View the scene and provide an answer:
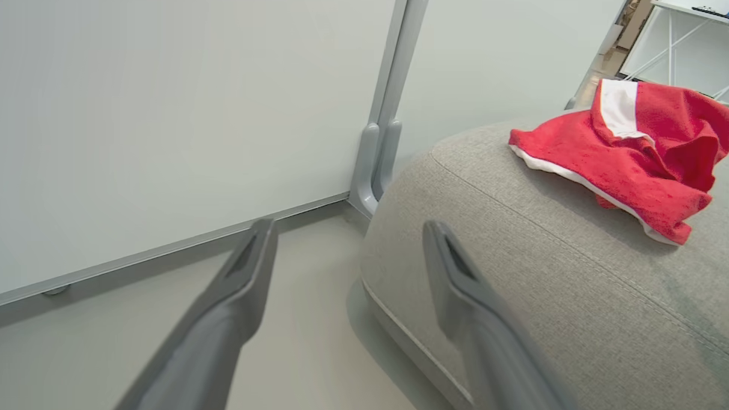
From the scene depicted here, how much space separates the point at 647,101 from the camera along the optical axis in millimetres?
387

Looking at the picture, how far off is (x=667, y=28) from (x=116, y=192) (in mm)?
4236

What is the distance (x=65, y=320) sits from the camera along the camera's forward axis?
48.6 cm

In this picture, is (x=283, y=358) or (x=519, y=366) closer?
(x=519, y=366)

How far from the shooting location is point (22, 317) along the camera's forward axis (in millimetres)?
471

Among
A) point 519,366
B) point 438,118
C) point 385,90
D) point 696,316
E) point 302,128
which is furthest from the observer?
point 438,118

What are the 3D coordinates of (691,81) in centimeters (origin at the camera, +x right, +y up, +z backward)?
(263.8, 99.9, -300.7)

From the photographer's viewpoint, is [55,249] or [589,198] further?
[55,249]

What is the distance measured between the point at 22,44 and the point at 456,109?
0.802m

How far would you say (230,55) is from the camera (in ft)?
1.517

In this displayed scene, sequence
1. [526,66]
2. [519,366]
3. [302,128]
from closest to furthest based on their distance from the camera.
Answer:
[519,366], [302,128], [526,66]

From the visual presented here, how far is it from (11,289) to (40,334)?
0.079 m

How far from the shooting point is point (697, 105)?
367mm

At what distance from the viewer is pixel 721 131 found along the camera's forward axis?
0.363m

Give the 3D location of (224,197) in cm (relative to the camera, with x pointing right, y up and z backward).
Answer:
(-22.8, 1.2, -58.2)

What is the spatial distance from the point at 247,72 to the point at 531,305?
44.3 cm

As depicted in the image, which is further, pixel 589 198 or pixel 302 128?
pixel 302 128

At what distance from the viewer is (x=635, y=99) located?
39.6 cm

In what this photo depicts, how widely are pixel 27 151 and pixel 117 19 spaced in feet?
0.573

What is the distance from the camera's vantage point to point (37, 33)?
1.044 feet

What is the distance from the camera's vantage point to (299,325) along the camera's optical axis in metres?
0.579

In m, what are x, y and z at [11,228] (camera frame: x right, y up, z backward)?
(-0.416, -0.028, -0.390)

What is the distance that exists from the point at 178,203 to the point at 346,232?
0.363m
